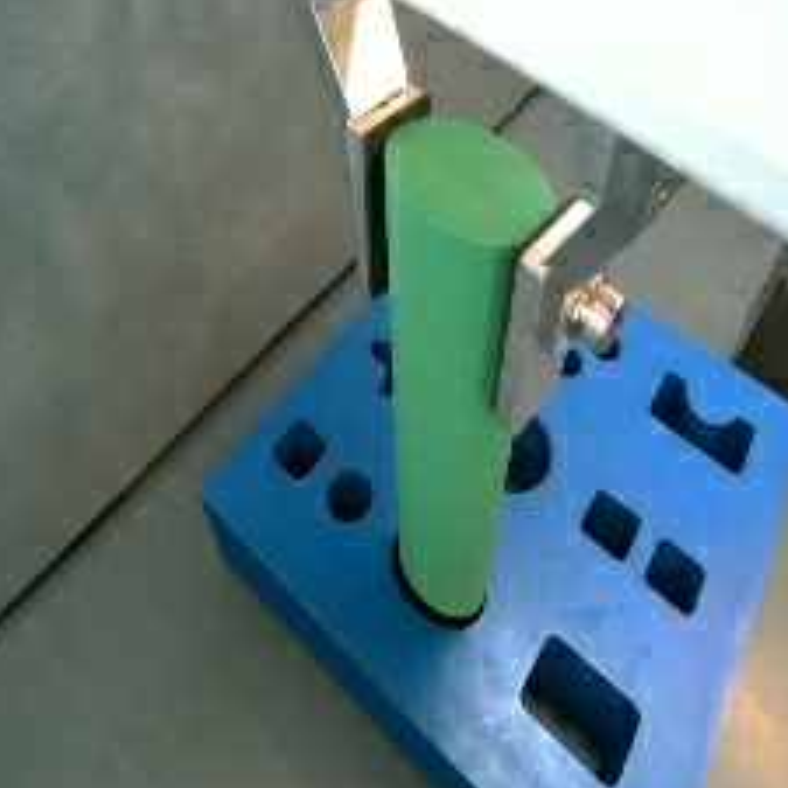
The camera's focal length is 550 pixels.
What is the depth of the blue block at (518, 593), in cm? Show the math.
Real span ~ 24.1 cm
Edges: (385, 733), (734, 369)
Apparent span = sqrt((734 - 385)**2 + (733 - 369)**2) = 504 px
Depth = focal length * real span / apparent span = 550 * 24.1 / 504 = 26.3 cm
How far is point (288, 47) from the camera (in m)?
0.369
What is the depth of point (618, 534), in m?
0.278
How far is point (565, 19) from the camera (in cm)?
7.6
